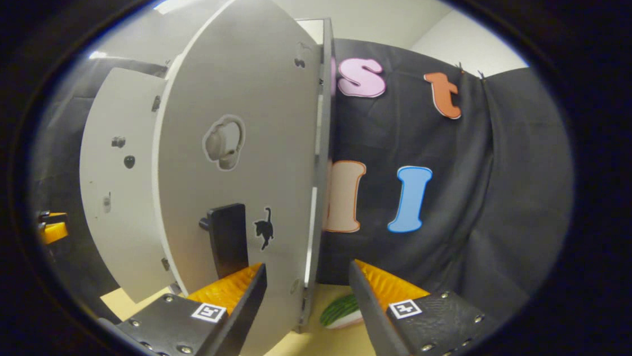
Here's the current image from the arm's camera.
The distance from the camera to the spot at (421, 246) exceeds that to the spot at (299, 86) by 44.1 cm.
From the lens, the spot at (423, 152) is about 62.9 cm away.
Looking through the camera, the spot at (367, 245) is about 71.5 cm away.
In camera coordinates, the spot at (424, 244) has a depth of 67.7 cm.
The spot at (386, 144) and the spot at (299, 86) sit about 50.0 cm from each other.
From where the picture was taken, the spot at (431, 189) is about 64.4 cm away.
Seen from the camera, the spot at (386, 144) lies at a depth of 64.4 cm.
